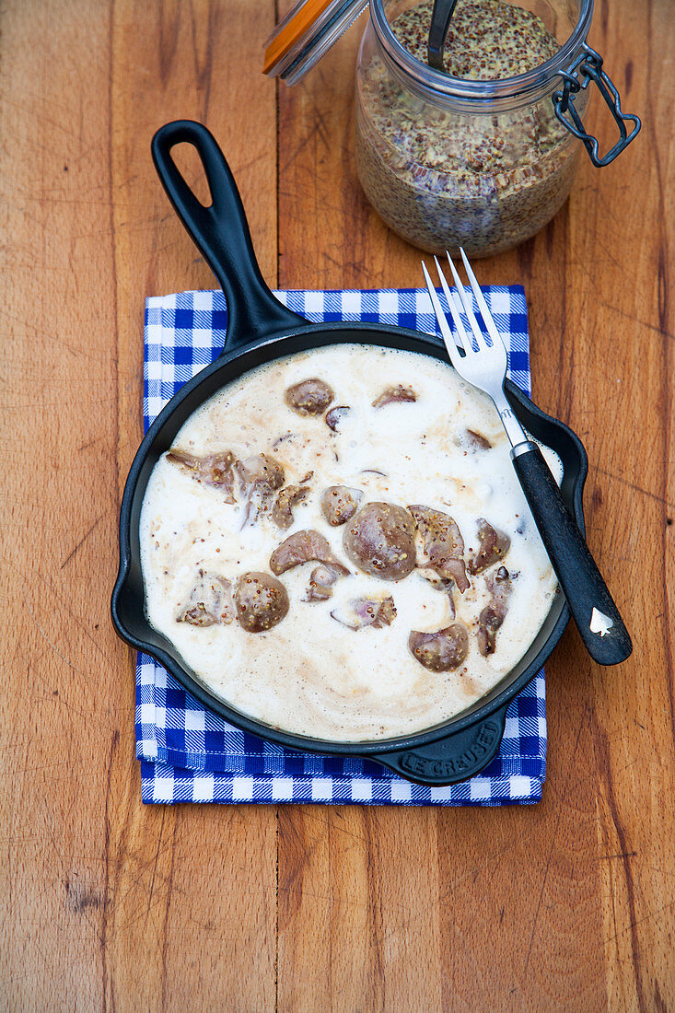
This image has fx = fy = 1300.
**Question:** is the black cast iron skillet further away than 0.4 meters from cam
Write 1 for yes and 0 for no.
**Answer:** 1

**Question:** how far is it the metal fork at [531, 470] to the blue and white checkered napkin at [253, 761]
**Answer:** About 0.192 meters.

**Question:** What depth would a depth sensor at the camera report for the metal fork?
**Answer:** 0.573 meters or so.

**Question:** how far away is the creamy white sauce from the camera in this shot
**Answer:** It's 0.590 meters away.

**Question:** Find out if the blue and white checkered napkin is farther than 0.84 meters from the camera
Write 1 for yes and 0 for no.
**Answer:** 0

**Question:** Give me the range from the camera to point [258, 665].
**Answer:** Looks like 0.589 meters.

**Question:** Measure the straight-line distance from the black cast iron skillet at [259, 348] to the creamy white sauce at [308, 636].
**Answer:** About 0.135 meters apart.

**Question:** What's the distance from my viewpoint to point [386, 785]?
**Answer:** It's 0.619 meters away.

